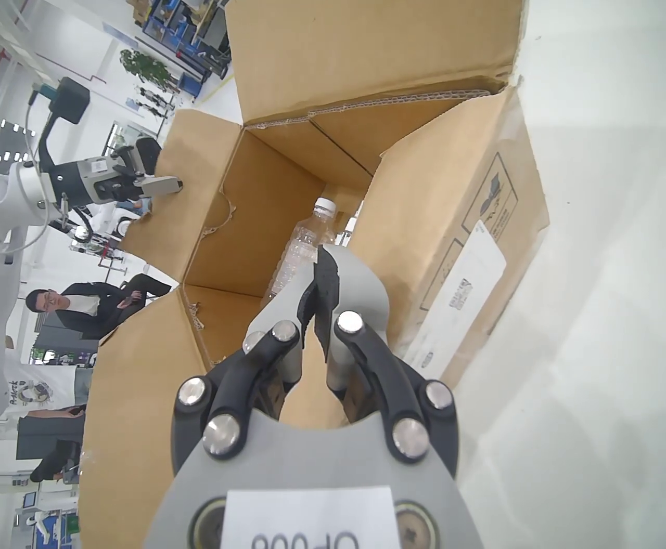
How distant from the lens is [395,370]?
0.230ft

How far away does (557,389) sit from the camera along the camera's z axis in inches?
6.29

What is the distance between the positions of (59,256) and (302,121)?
704.1cm

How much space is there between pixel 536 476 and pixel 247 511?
0.22 m

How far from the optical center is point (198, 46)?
13.154 feet

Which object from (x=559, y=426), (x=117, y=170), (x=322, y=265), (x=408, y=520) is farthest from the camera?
(x=117, y=170)

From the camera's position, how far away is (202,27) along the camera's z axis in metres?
3.75

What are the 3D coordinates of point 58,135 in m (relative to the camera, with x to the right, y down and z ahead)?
(-5.638, -2.708, 4.749)

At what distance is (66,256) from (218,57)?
4914mm

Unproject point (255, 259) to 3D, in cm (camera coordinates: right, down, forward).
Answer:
(-10.7, -0.6, 37.5)

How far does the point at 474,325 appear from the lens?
6.62 inches

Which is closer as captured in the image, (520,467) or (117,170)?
(520,467)

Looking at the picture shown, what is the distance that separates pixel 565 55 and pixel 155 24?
21.492ft

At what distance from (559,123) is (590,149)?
3.8cm

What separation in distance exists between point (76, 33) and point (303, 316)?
7.74 metres

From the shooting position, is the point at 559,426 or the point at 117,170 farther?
the point at 117,170

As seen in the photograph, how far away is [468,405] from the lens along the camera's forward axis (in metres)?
0.19

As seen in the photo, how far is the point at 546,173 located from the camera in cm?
19.8

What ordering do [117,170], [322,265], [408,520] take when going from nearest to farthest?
[408,520] → [322,265] → [117,170]

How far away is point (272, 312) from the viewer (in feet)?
0.31

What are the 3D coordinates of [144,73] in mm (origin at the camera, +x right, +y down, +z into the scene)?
(-3609, -3787, 4617)

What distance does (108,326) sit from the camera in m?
2.03

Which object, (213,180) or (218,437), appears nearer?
(218,437)
